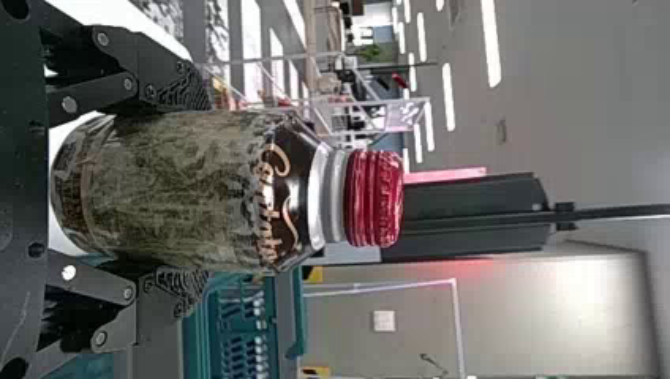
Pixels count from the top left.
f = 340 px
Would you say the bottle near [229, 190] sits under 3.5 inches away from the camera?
no
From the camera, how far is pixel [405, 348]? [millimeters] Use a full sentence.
Measured from the camera, pixel [405, 348] is 2136 millimeters away.
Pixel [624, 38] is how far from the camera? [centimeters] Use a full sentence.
Pixel [624, 38] lies at roughly 218.5 centimeters from the camera.
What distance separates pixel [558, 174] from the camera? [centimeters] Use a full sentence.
Along the camera's viewing axis, pixel [558, 174] is 284.6 centimeters out.
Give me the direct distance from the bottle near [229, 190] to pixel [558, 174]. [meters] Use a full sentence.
The distance from the bottle near [229, 190] to pixel [558, 174] is 3.334 meters.
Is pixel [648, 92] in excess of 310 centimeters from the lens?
no
